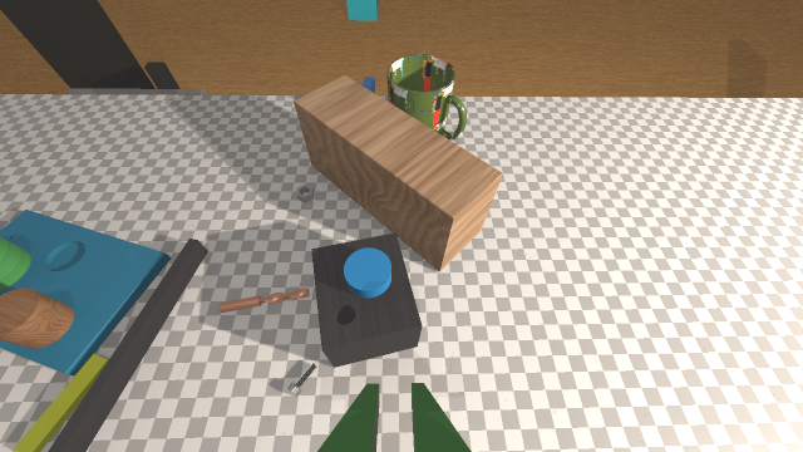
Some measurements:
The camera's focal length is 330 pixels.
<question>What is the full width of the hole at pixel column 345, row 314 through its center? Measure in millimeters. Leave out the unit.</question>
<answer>16</answer>
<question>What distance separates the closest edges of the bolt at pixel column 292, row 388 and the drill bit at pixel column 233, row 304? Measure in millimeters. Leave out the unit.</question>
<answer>66</answer>
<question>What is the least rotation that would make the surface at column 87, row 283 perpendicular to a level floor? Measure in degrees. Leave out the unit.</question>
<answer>90</answer>
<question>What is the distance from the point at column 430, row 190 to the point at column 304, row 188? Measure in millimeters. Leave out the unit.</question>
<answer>192</answer>
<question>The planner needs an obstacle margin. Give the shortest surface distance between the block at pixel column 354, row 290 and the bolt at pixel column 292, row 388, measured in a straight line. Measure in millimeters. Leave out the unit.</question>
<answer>14</answer>
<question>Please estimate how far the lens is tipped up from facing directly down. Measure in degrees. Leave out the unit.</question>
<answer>34</answer>
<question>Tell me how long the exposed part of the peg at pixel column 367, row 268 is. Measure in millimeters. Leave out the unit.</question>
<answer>15</answer>
